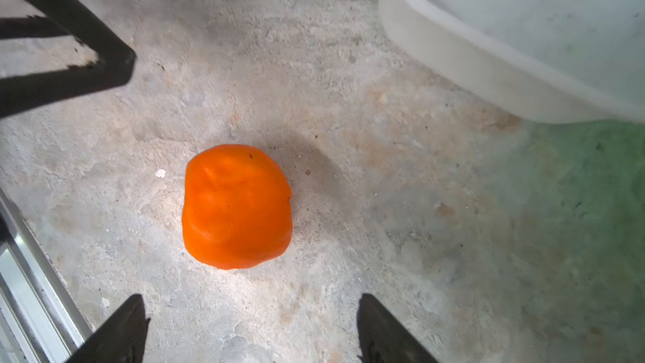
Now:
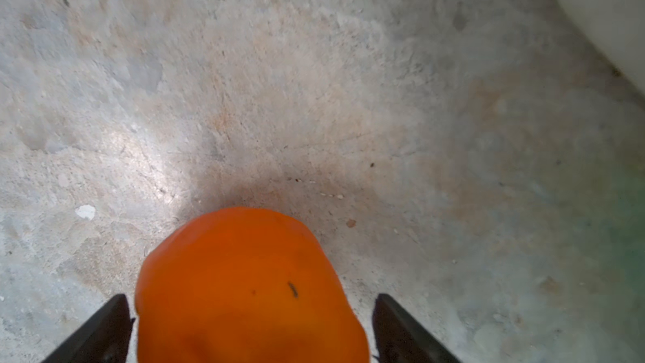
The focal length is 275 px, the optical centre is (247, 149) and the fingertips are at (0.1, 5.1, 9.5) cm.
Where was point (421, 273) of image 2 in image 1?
[356, 203]
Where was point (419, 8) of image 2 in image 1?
[330, 55]
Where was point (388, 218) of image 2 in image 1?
[330, 167]
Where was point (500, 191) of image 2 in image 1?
[395, 147]
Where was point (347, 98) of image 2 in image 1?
[298, 101]
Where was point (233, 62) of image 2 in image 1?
[239, 88]
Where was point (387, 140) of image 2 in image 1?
[323, 122]
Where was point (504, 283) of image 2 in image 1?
[413, 209]
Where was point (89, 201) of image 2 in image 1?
[163, 167]
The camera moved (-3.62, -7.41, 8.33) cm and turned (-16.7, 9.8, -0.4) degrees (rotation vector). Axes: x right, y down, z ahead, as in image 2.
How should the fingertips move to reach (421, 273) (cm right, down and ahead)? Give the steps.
Same point in image 1: (356, 203)
Lens distortion: small
Corrected for the turn = (356, 203) rotated by (16.7, -9.8, 0.4) degrees = (303, 122)
Parallax in y = 122 − 273 = -151 px
Pixels from centre = 122 − 149 = -27 px
Depth = (focal length × move down − pixels from centre × move ahead) / parallax = (275 × (-7.41) − (-27) × 8.33) / (-151) = (-2037.75 − (-224.91)) / (-151) = -1812.84 / (-151) = 12.0 cm
Right of the camera ≈ 7.6 cm
Down from the camera ≈ 5.1 cm
Offset = (right, down, depth) − fingertips = (7.6, 5.1, 12.0) − (0.1, 5.1, 9.5) = (7.5, 0.0, 2.5) cm
If I closed now, would that point be between the fingertips? no
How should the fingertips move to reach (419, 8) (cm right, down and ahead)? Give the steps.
Same point in image 1: (330, 55)
Lens distortion: small
Corrected for the turn = (330, 55) rotated by (16.7, -9.8, 0.4) degrees = (290, -41)
Parallax in x = 290 − 419 = -129 px
Pixels from centre = 290 − 247 = 43 px
Depth = (focal length × move right − pixels from centre × move ahead) / parallax = (275 × (-3.62) − 43 × 8.33) / (-129) = (-995.5 − 358.19) / (-129) = -1353.69 / (-129) = 10.5 cm
Right of the camera ≈ 6.6 cm
Down from the camera ≈ -5.0 cm
Offset = (right, down, depth) − fingertips = (6.6, -5.0, 10.5) − (0.1, 5.1, 9.5) = (6.5, -10.1, 1.0) cm
If I closed now, would that point be between the fingertips? no
